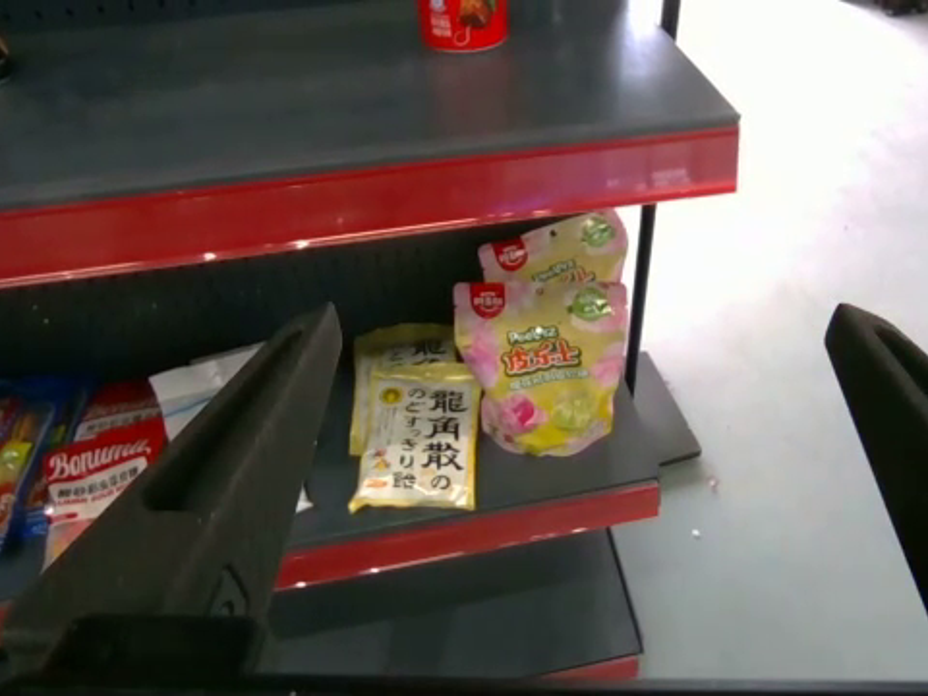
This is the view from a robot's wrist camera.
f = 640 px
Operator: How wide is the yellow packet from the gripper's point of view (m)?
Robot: approximately 0.120 meters
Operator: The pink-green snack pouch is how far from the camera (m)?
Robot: approximately 0.654 meters
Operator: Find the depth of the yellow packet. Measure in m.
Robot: approximately 0.743 meters
